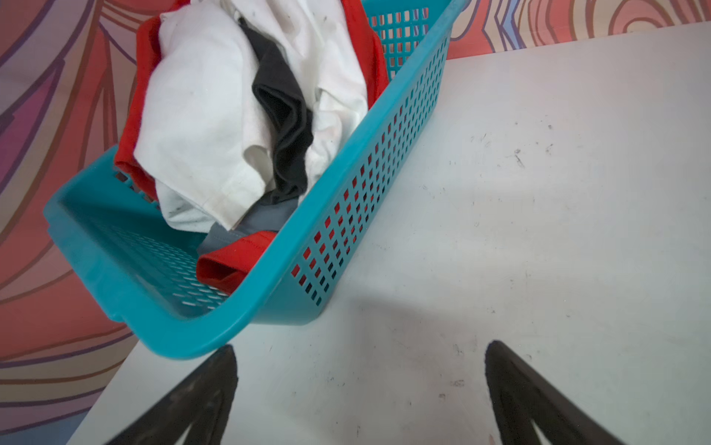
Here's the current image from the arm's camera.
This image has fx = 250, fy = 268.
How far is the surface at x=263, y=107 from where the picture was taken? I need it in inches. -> Somewhere near 5.4 inches.
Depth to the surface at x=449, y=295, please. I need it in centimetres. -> 17.6 centimetres or so.
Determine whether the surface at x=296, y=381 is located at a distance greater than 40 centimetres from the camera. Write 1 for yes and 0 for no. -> 0
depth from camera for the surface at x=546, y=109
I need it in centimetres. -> Somewhere near 25.5 centimetres.
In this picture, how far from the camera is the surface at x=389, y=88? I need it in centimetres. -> 15.3 centimetres, roughly.
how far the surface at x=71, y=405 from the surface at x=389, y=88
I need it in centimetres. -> Estimated: 38.2 centimetres.
